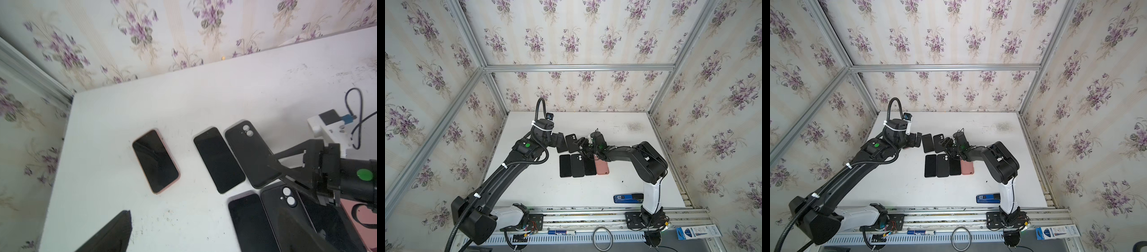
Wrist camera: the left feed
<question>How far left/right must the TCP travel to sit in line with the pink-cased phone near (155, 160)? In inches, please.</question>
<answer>4.8 inches to the left</answer>
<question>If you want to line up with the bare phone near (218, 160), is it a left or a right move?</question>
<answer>right</answer>
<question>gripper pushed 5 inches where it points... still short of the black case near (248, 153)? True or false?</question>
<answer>true</answer>
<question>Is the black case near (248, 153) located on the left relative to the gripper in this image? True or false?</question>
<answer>false</answer>
